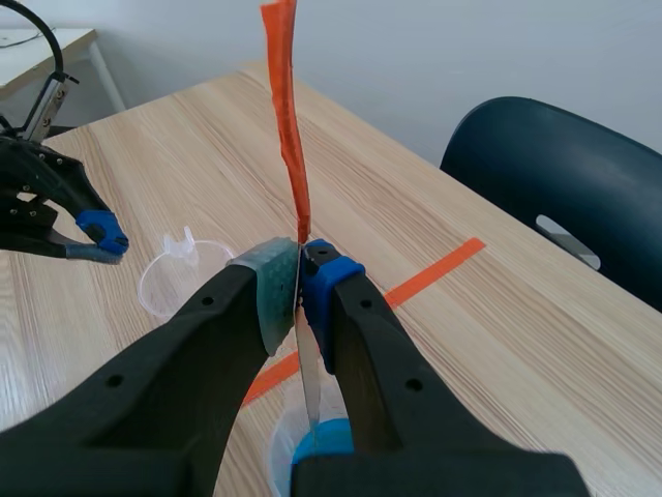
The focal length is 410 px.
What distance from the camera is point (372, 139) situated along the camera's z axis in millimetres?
650

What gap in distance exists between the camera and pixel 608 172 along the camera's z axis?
1.590ft

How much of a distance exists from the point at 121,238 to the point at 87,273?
313 mm

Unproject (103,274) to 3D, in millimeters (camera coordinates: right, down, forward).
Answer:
(-293, 36, 503)

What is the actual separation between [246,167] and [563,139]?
448 mm

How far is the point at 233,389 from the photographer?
0.09 metres

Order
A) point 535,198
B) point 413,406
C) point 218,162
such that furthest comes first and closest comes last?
point 218,162
point 535,198
point 413,406

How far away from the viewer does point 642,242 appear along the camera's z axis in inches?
17.95

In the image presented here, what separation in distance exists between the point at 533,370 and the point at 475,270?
12.5 centimetres

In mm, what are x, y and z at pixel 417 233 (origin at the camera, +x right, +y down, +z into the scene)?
(100, -16, 507)

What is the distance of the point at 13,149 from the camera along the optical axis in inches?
9.36

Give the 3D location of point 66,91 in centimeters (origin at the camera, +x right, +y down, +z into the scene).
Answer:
(-17.6, -10.0, 25.9)

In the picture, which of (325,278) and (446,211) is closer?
(325,278)

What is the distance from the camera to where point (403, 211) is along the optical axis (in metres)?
0.54

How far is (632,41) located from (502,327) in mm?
747

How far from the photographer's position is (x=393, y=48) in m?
0.97

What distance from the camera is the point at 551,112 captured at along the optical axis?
0.53 m

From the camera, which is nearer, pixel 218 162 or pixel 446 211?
pixel 446 211

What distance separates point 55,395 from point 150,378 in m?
0.44

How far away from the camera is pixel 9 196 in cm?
25.5

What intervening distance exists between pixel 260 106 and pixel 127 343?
0.49 metres

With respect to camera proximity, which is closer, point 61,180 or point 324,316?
point 324,316

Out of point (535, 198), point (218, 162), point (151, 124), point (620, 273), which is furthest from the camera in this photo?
point (151, 124)
